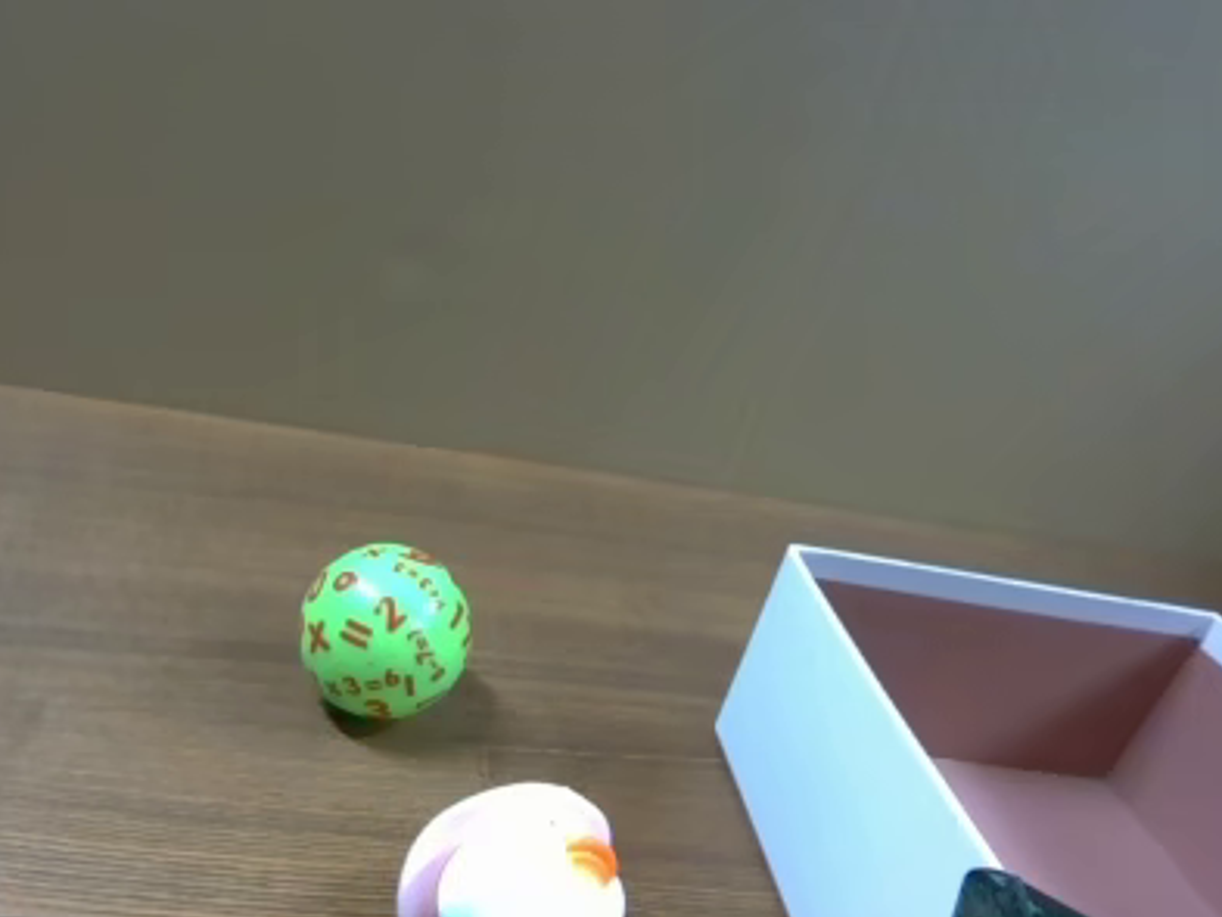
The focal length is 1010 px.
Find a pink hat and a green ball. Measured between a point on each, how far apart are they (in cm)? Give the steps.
Pink hat: at (533, 797), depth ≈ 29.6 cm
Green ball: at (387, 617), depth ≈ 35.2 cm
Gap across the image ≈ 6.9 cm
Depth gap = 35.2 − 29.6 = 5.6 cm
Distance = √(gap across the image² + depth gap²) = √(6.9² + 5.6²) = 8.9 cm
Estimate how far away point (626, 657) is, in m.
0.459
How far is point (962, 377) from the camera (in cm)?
62.9
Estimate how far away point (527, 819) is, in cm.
28.8
